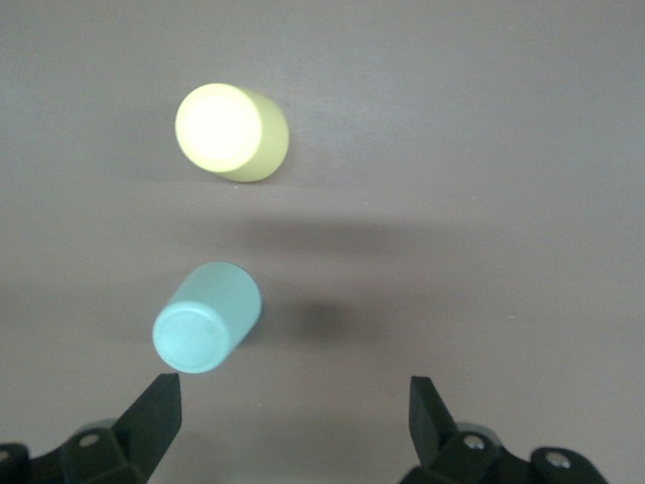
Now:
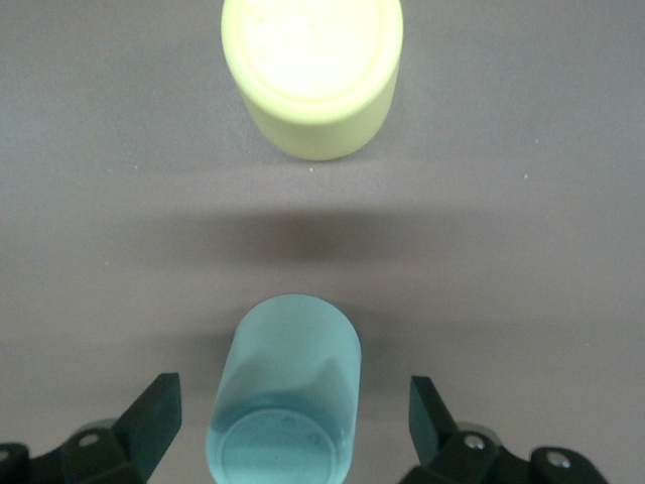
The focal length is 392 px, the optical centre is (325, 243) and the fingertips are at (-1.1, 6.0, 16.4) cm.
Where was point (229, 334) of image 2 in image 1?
[178, 282]
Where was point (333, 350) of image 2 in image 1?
[237, 295]
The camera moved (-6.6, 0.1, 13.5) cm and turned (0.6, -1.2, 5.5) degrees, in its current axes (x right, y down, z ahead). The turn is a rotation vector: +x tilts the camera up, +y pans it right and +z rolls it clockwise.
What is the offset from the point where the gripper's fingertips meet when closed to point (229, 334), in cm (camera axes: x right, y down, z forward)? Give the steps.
Match in image 1: (178, 282)
Lens distortion: small
Without the rotation = (178, 282) rotated by (-0.6, 1.2, -5.5) degrees = (192, 299)
Parallax in x = 192 − 229 = -37 px
Pixels from centre = 192 − 325 = -133 px
Depth = (focal length × move right − pixels from centre × move ahead) / parallax = (392 × (-6.6) − (-133) × 13.5) / (-37) = (-2587.2 − (-1795.5)) / (-37) = -791.7 / (-37) = 21.4 cm
Right of the camera = (x − centre x) × depth / focal length = (229 − 325) × 21.4 / 392 = -5.2 cm
Down from the camera = (y − centre y) × depth / focal length = (334 − 243) × 21.4 / 392 = 5.0 cm
Offset = (right, down, depth) − fingertips = (-5.2, 5.0, 21.4) − (-1.1, 6.0, 16.4) = (-4.1, -1.0, 5.0) cm
Is that point where the fingertips would close? no
